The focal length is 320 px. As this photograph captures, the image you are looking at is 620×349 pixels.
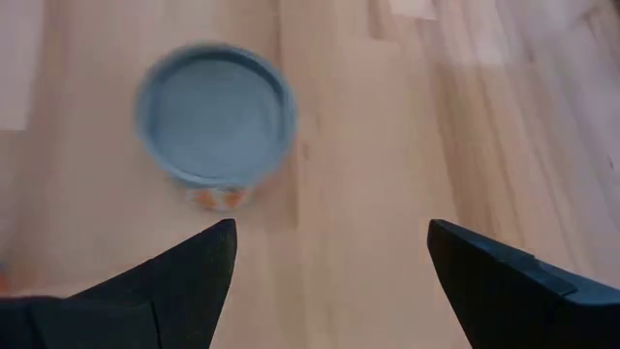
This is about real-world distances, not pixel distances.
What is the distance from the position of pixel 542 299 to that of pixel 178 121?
132 millimetres

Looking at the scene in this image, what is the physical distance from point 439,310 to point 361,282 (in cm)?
5.2

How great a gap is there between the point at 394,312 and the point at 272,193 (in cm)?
9.8

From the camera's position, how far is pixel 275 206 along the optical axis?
0.591 ft

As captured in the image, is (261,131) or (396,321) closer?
(261,131)

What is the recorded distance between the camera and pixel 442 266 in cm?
9.7

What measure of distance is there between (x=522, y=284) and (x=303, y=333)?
0.124 m

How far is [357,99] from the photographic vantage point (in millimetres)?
217

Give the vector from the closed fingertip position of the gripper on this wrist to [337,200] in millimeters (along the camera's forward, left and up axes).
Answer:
(82, -7, 5)

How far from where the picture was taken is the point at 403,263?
19.1 centimetres

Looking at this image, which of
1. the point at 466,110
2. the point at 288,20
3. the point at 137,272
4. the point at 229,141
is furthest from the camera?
the point at 466,110

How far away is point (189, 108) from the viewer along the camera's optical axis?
13.4 cm

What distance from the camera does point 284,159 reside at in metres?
0.190

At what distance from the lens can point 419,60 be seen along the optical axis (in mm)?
243

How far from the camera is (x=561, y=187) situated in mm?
243

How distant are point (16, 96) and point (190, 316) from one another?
0.553 ft

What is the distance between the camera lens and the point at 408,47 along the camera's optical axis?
24.4 cm

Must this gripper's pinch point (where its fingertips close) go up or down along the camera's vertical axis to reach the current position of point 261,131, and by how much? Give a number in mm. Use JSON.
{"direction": "up", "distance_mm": 39}

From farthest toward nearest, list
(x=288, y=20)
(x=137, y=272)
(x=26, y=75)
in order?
(x=288, y=20), (x=26, y=75), (x=137, y=272)

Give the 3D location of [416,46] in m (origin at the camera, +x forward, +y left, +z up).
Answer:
(0.246, -0.084, 0.103)

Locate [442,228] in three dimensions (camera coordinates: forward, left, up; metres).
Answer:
(0.098, -0.041, -0.016)

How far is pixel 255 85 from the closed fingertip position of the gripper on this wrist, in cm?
7.7

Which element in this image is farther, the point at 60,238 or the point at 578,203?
the point at 578,203

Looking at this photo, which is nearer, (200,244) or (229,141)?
(200,244)

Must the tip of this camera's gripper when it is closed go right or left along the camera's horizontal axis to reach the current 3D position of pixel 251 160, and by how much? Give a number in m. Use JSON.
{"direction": "left", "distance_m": 0.036}

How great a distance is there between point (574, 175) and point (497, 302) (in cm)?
24.7

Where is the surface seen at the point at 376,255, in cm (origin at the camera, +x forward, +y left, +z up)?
(18.7, -4.0, -4.7)
